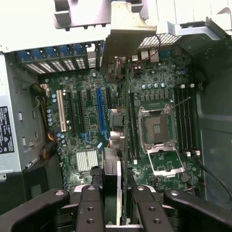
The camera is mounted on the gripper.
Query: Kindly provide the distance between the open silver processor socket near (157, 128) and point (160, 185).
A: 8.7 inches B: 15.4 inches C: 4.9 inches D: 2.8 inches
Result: C
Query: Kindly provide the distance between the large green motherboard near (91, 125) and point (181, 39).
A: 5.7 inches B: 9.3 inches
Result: B
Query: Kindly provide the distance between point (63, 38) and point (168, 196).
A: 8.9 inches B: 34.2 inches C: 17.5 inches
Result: A
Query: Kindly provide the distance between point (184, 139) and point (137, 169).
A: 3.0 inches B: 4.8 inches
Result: B
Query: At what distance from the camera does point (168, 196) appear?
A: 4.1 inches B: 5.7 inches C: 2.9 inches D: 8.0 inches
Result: A
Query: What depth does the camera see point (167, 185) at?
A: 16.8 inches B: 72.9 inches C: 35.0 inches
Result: A
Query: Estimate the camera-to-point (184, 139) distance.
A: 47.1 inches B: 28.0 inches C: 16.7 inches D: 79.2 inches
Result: C
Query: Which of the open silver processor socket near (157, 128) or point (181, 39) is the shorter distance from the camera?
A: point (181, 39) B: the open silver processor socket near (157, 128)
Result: A
